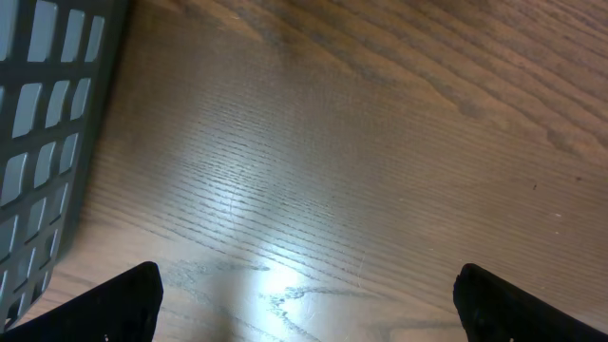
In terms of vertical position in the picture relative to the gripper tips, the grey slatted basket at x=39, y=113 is further up.
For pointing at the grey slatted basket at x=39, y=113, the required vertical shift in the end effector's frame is up.
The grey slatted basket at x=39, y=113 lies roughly 6.1in from the fingertips.
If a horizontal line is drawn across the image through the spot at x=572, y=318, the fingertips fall above it.
